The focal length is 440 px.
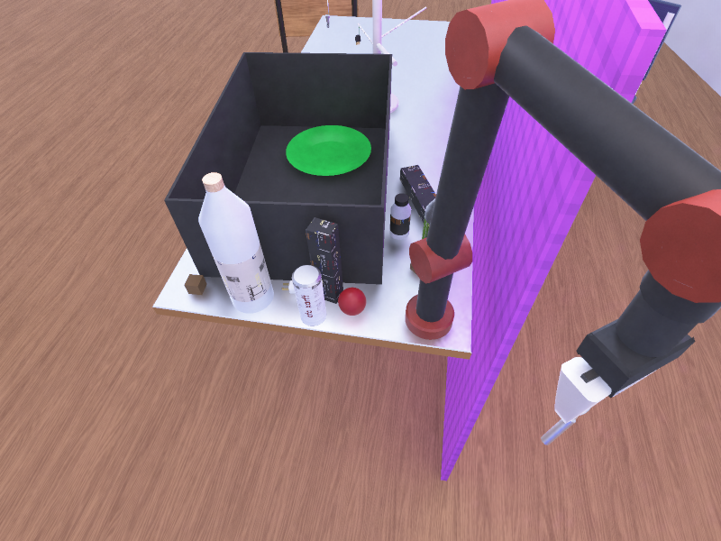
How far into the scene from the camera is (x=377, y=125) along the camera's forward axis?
1314 millimetres

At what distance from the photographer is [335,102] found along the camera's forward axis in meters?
1.265

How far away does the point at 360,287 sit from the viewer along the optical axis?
937mm

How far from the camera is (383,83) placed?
3.975ft

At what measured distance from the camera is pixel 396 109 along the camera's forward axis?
138.4 centimetres

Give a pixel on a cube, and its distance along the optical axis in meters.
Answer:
(196,284), 0.912 meters

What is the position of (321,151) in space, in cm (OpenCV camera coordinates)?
(-11.1, -33.9, 124.4)

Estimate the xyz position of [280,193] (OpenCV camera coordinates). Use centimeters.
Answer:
(-20.7, -20.0, 113.5)

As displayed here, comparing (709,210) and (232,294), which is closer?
(709,210)

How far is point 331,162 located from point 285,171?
128 mm

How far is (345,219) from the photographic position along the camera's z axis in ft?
2.627

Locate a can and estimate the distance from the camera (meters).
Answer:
[309, 295], 0.793 meters

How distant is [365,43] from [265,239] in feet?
3.921

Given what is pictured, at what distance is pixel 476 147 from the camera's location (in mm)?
515

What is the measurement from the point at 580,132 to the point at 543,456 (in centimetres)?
142.8

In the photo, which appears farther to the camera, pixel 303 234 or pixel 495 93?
pixel 303 234

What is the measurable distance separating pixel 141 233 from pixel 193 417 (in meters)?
1.076

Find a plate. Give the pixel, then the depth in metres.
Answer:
[328, 150], 1.246 metres

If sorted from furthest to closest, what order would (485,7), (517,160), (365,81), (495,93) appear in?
(365,81)
(517,160)
(495,93)
(485,7)

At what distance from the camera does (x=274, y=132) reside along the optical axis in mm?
1317

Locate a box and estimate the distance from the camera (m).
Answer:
(326, 256), 0.801 m
